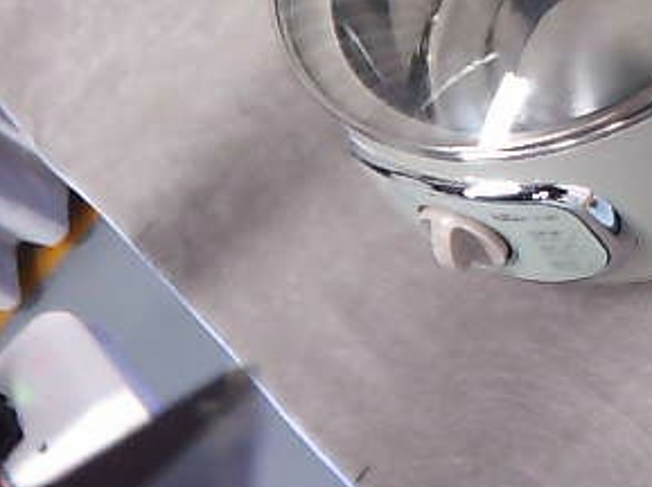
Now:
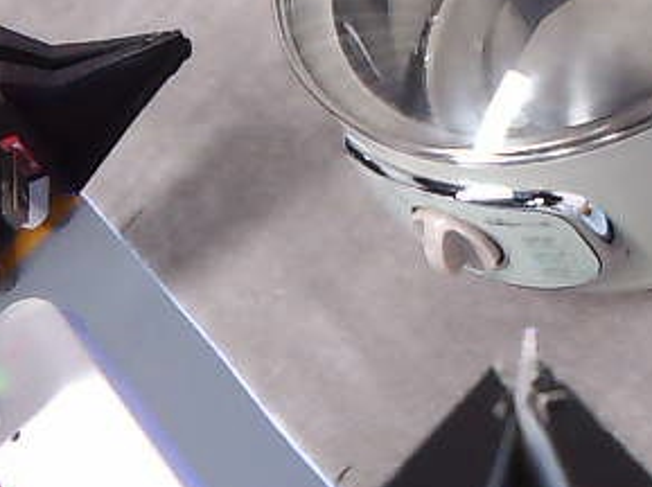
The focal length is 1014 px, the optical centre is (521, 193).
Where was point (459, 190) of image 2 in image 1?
[465, 187]
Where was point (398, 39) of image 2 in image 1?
[399, 40]
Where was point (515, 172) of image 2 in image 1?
[520, 166]
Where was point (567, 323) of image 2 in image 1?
[580, 316]
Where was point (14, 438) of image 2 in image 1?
[42, 450]
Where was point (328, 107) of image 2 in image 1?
[330, 110]
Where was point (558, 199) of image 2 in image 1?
[563, 192]
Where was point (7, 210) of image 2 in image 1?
moved
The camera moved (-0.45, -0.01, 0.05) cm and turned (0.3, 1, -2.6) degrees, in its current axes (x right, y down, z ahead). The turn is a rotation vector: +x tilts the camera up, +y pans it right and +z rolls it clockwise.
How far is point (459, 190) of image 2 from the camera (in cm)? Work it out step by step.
Same point in image 1: (465, 187)
Lens distortion: small
With the camera's turn undone = (465, 187) rotated by (-0.3, -1, 2.6) degrees = (447, 189)
Parallax in x = 447 - 459 = -12 px
Pixels from centre = 447 - 521 = -74 px
Depth = (focal length · move right - pixels from centre · move ahead) / parallax = (1014 · (-0.45) - (-74) · 0.05) / (-12) = (-456.3 - (-3.7)) / (-12) = -452.6 / (-12) = 37.7 cm
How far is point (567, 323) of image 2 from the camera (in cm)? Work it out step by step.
Same point in image 1: (580, 316)
Lens distortion: small
With the camera's turn undone = (580, 316) rotated by (-0.3, -1, 2.6) degrees = (557, 323)
Parallax in x = 557 - 567 = -10 px
Pixels from centre = 557 - 521 = 36 px
Depth = (focal length · move right - pixels from centre · move ahead) / parallax = (1014 · (-0.45) - 36 · 0.05) / (-10) = (-456.3 - 1.8) / (-10) = -458.1 / (-10) = 45.8 cm
